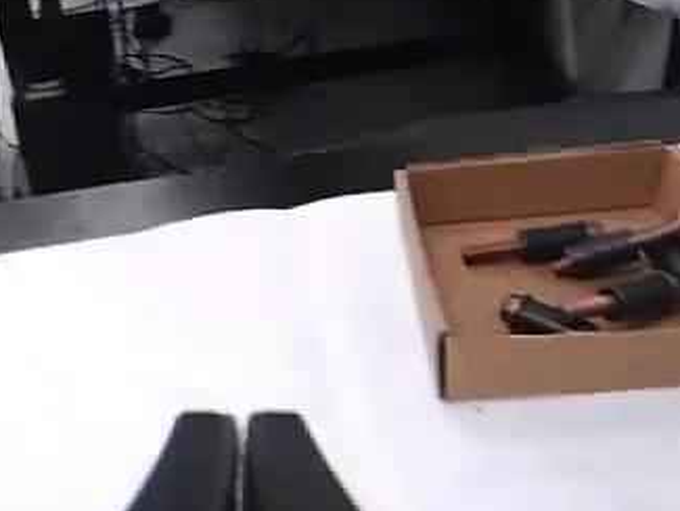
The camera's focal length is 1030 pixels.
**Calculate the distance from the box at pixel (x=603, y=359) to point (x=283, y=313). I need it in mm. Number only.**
164

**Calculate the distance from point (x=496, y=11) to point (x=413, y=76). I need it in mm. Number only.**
269

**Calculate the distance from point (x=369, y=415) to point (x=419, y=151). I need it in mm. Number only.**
257

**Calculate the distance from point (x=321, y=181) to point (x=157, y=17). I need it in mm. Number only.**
2025

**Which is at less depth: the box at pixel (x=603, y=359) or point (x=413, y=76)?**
box at pixel (x=603, y=359)

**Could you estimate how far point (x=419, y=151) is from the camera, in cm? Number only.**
69.3

